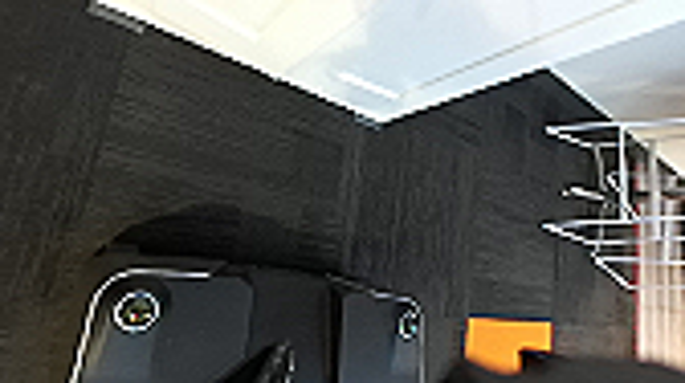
For the surface at 629,291 versus the surface at 275,181, the deeper object is the surface at 629,291.
For the surface at 385,103 versus the surface at 503,132, the deeper object is the surface at 503,132.
For the surface at 548,148 versus the surface at 344,254, the deeper object is the surface at 548,148.
